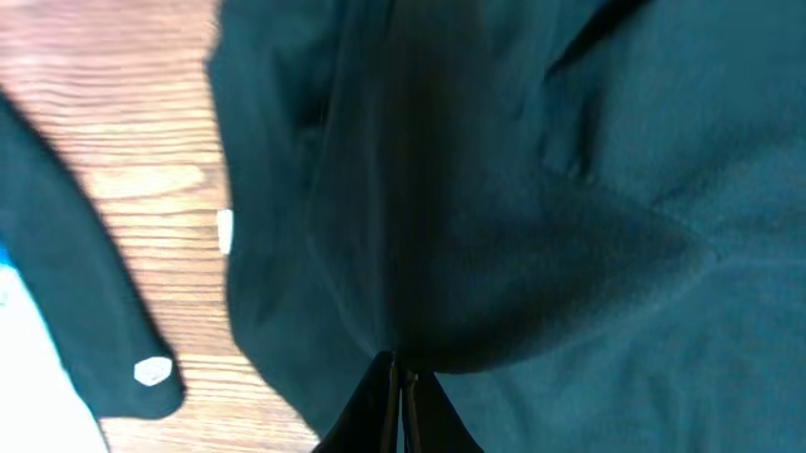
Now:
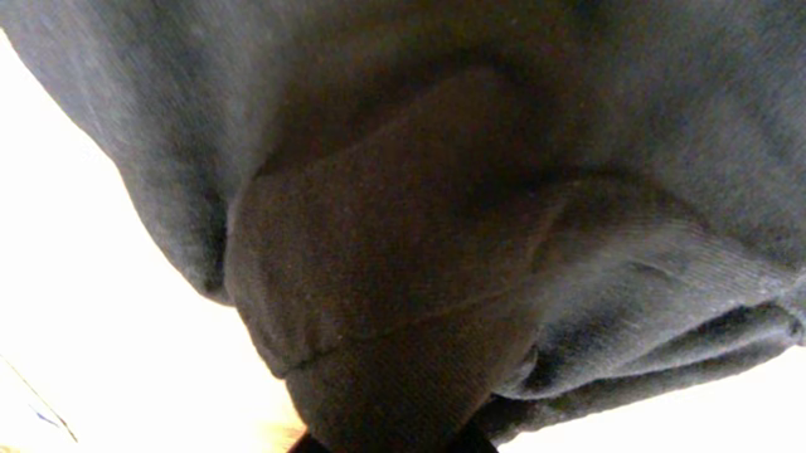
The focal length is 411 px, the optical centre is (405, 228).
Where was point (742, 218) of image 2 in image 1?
out of view
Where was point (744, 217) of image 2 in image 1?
out of view
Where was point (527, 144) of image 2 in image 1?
out of view
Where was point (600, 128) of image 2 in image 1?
out of view
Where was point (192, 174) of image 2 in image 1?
out of view
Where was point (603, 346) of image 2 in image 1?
out of view
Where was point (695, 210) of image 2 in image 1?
out of view
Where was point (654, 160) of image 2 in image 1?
out of view
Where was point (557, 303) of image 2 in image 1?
out of view
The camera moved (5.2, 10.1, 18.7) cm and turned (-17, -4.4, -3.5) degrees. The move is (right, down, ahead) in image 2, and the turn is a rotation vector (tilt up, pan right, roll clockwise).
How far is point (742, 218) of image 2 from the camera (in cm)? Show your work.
Match in image 1: out of view, so can't triangulate
Depth ≈ 10.3 cm
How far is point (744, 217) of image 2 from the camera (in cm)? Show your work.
Match in image 1: out of view, so can't triangulate
Depth ≈ 10.3 cm
